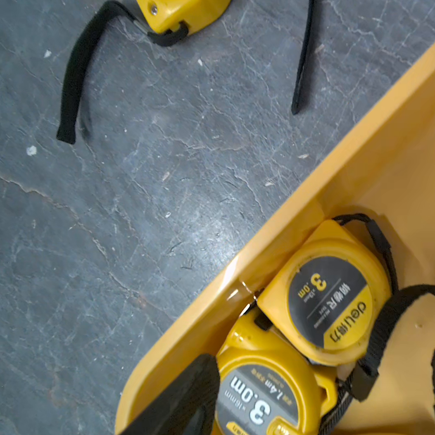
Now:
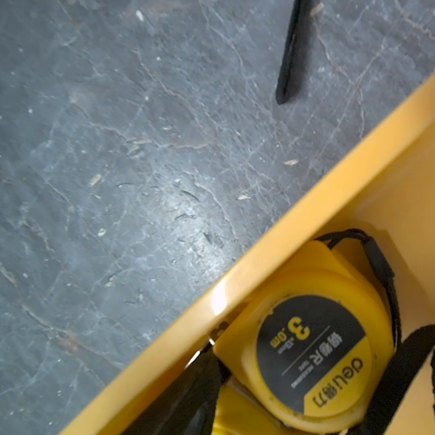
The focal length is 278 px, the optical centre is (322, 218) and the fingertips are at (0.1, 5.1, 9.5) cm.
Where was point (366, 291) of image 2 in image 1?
[366, 253]
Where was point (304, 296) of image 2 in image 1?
[322, 257]
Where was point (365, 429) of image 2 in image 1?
[368, 356]
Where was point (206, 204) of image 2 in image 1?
[242, 190]
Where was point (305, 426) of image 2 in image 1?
[325, 358]
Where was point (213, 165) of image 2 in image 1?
[247, 161]
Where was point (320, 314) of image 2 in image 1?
[334, 270]
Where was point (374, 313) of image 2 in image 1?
[373, 269]
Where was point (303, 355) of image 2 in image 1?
[322, 302]
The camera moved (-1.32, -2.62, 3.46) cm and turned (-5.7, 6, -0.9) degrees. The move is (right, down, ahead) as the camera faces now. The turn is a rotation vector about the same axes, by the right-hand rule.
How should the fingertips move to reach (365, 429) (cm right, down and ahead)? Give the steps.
Match in image 1: (368, 356)
Lens distortion: small
Corrected for the turn = (368, 356) rotated by (5.7, -6, 0.9) degrees = (335, 322)
Parallax in y = 322 − 429 = -107 px
Pixels from centre = 322 − 218 = 104 px
Depth = (focal length × move down − pixels from centre × move ahead) ÷ parallax = (278 × (-2.62) − 104 × 3.46) ÷ (-107) = (-728.36 − 359.84) ÷ (-107) = -1088.2 ÷ (-107) = 10.2 cm
Right of the camera ≈ 1.6 cm
Down from the camera ≈ 7.2 cm
From the fingertips = (right, down, depth) − fingertips = (1.6, 7.2, 10.2) − (0.1, 5.1, 9.5) = (1.5, 2.1, 0.7) cm
Between the fingers? no
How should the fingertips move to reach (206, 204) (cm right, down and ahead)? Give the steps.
Match in image 1: (242, 190)
Lens distortion: small
Corrected for the turn = (242, 190) rotated by (5.7, -6, 0.9) degrees = (208, 159)
Parallax in y = 159 − 204 = -45 px
Pixels from centre = 159 − 218 = -59 px
Depth = (focal length × move down − pixels from centre × move ahead) ÷ parallax = (278 × (-2.62) − (-59) × 3.46) ÷ (-45) = (-728.36 − (-204.14)) ÷ (-45) = -524.22 ÷ (-45) = 11.6 cm
Right of the camera = (x − centre x) × depth ÷ focal length = (206 − 322) × 11.6 ÷ 278 = -4.8 cm
Down from the camera = (y − centre y) × depth ÷ focal length = (204 − 218) × 11.6 ÷ 278 = -0.6 cm
From the fingertips = (right, down, depth) − fingertips = (-4.8, -0.6, 11.6) − (0.1, 5.1, 9.5) = (-4.9, -5.7, 2.1) cm
Between the fingers? no
